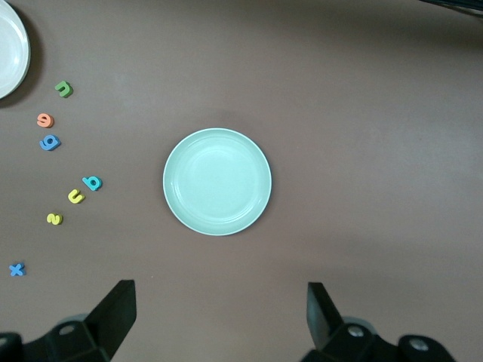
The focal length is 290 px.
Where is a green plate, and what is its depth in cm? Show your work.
Pixel: (216, 177)
Endpoints: (163, 181), (271, 181)
Span in the image = 271 - 163 = 108 px
True span ≈ 19.9 cm
Depth = focal length · true span / span in the image = 290 · 19.9 / 108 = 53.4 cm
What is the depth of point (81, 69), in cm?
54.5
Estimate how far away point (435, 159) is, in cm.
54.5
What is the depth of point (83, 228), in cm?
57.6
